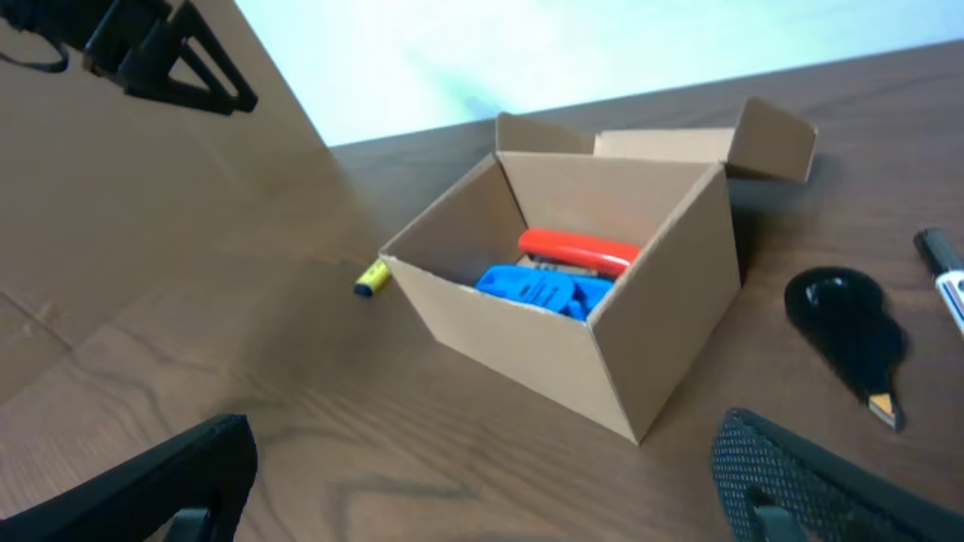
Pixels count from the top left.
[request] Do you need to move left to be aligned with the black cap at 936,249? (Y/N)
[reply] N
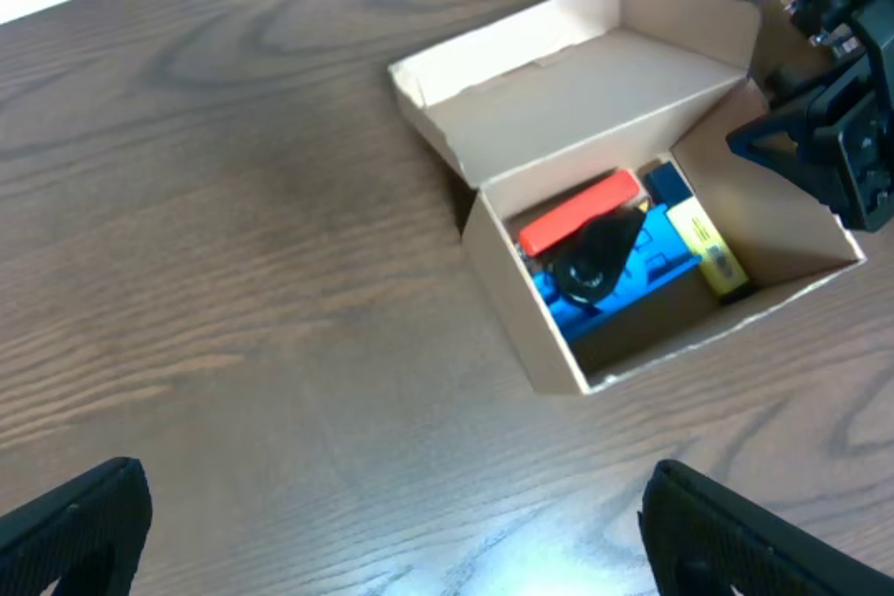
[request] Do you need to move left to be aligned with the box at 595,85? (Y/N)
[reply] N
